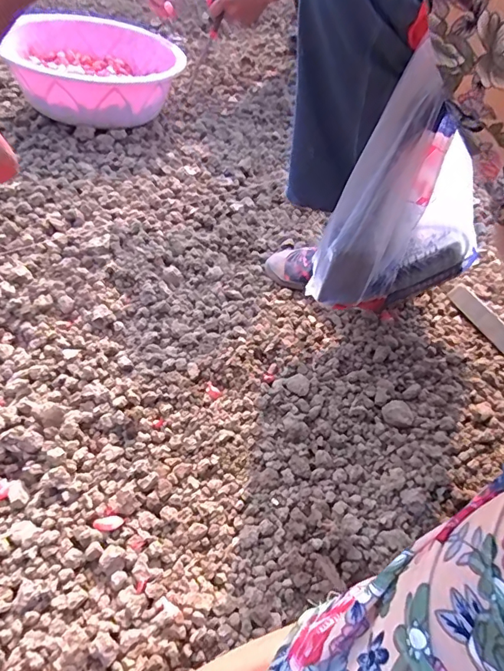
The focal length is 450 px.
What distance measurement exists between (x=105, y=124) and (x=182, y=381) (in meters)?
0.65

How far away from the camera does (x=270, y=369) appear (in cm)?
56.9

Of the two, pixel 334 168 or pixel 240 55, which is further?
pixel 240 55

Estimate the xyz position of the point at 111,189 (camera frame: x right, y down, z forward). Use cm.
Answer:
(-24.5, -25.6, 78.8)

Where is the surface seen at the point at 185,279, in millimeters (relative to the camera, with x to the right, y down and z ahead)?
(-99, -82, 664)

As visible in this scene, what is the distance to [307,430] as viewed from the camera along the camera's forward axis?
1.682ft

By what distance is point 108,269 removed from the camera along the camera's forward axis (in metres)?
0.65

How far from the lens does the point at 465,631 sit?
0.15m

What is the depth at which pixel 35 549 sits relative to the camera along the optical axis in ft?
1.32

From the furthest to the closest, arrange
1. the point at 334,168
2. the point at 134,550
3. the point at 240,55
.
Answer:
the point at 240,55
the point at 334,168
the point at 134,550

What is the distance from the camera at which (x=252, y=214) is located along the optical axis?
0.79 metres

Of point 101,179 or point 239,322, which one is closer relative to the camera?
point 239,322

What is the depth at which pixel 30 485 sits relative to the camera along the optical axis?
45.3 centimetres

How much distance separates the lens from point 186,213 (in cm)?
77.4

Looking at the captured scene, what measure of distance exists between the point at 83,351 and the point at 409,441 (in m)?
0.41

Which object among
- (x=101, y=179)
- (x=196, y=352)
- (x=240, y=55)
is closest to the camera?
(x=196, y=352)

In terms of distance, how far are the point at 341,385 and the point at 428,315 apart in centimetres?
21.1

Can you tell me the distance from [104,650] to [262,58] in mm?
1481

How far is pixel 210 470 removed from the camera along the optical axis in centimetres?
47.4

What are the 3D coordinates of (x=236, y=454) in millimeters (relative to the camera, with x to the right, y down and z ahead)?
(-17, 128, 486)

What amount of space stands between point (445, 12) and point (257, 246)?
0.52 m

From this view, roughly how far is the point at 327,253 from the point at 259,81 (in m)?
0.95
